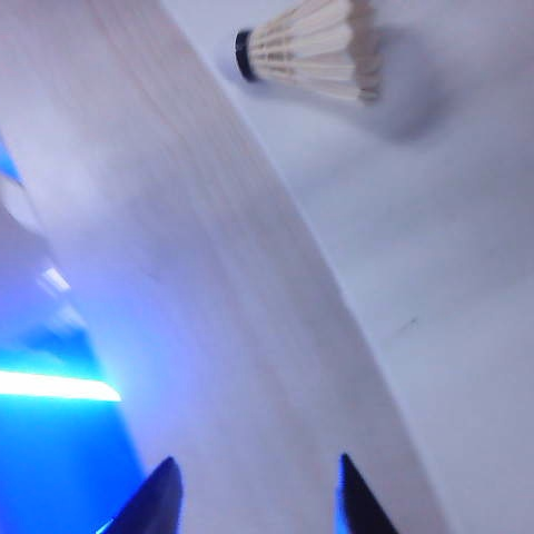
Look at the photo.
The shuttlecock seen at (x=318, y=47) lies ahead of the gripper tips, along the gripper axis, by 21 centimeters.
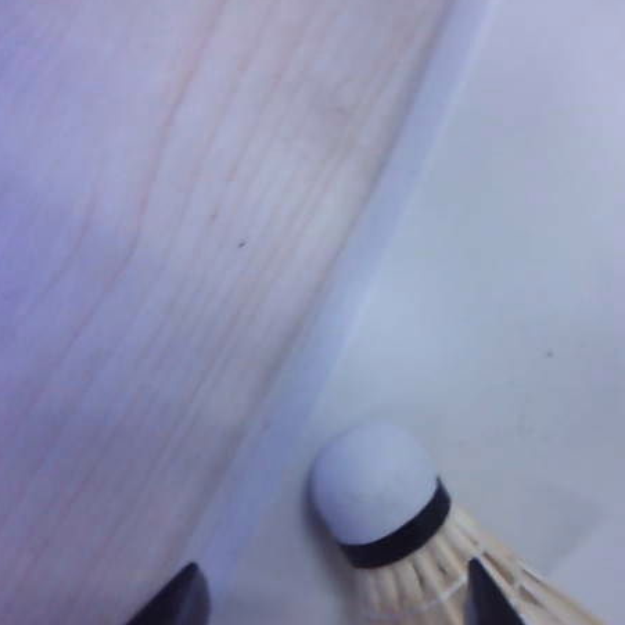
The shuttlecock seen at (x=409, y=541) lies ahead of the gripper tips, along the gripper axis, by 2 centimeters.
